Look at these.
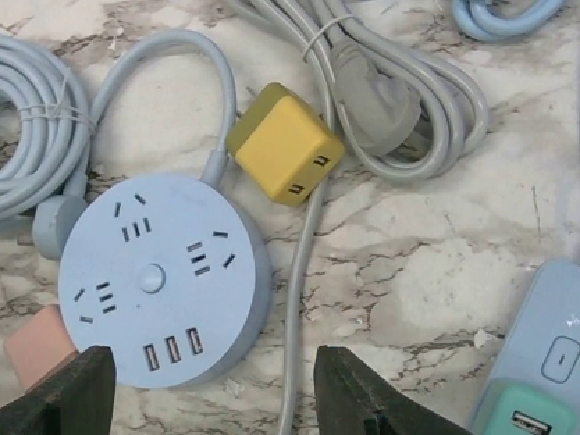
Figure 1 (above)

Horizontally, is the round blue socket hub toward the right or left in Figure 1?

left

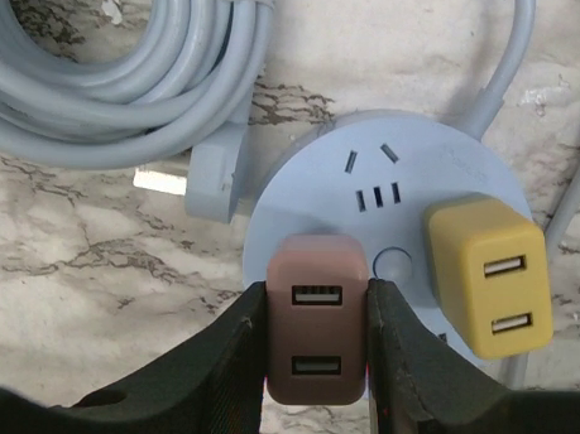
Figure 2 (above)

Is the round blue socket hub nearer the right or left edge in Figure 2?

right

